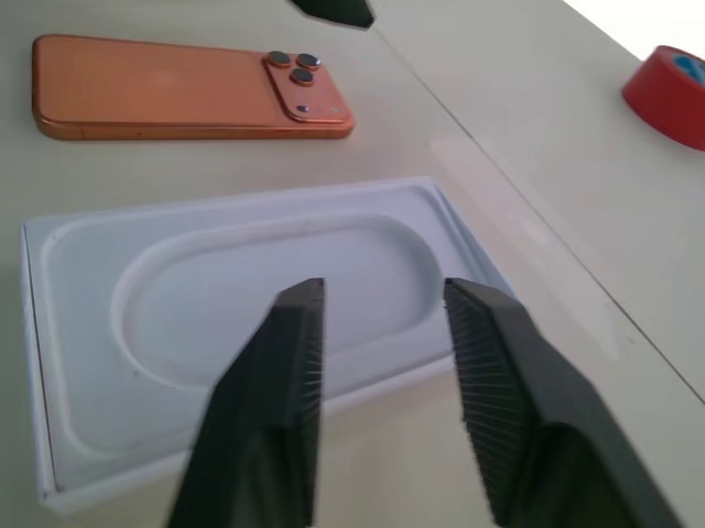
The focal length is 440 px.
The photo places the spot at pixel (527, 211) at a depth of 29 cm.
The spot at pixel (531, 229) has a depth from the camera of 28 cm.
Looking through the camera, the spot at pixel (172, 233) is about 17 cm away.
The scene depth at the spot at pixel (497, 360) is 7 cm.
